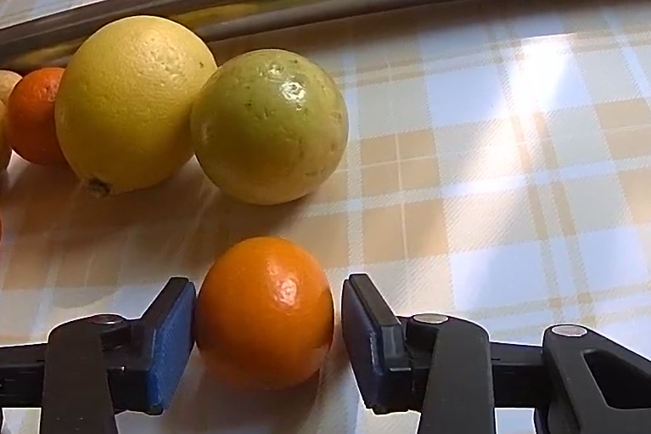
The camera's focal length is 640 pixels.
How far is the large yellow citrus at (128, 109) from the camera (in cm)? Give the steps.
Real span ≈ 6.0 cm
Edge pixels: (105, 193), (154, 17)
Span in pixels = √((154 − 105)² + (193 − 17)²) = 183 px
Depth = focal length × real span / span in pixels = 640 × 6.0 / 183 = 21.0 cm
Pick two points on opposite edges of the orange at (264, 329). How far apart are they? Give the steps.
Real span ≈ 3.3 cm
Edge pixels: (264, 237), (264, 387)
Span in pixels = 387 − 237 = 150 px
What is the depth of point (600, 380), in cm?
7.7
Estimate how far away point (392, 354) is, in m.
0.099
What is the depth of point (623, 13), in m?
0.216
